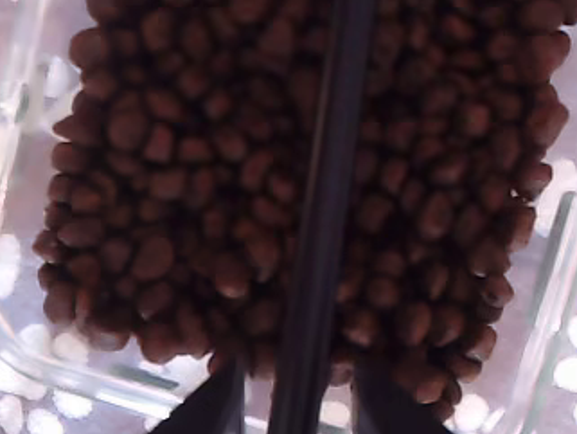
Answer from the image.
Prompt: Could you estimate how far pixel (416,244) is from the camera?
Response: about 173 mm

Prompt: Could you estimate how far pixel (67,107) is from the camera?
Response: about 218 mm

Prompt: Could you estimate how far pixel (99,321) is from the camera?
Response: about 171 mm

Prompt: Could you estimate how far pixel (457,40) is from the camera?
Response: about 174 mm

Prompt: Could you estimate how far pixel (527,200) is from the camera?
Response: about 171 mm

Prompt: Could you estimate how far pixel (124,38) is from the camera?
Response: about 171 mm

